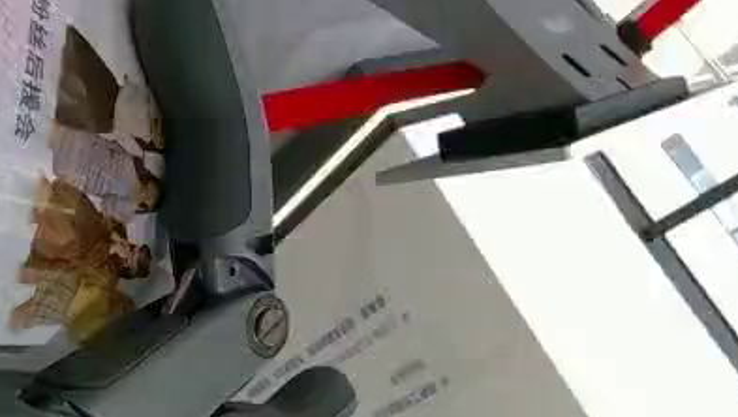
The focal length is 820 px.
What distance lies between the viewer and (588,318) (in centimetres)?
328.7

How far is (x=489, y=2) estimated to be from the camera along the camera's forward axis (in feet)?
3.811

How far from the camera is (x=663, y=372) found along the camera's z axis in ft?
11.092

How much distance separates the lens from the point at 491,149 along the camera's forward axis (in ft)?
3.632

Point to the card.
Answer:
(61, 57)

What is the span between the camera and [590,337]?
3.226m

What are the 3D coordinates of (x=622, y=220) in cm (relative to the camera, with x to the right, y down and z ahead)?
(108.8, 5.0, 386.6)

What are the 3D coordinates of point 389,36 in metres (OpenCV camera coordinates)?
(0.066, -0.671, 3.216)

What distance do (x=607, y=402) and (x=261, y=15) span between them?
5.951 ft

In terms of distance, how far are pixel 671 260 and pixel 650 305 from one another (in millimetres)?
405

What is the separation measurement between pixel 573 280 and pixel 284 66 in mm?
1417

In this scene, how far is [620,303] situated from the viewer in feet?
11.384

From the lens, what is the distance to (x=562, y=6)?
4.148 feet

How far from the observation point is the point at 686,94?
120.9cm

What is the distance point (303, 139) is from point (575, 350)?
4.504 feet
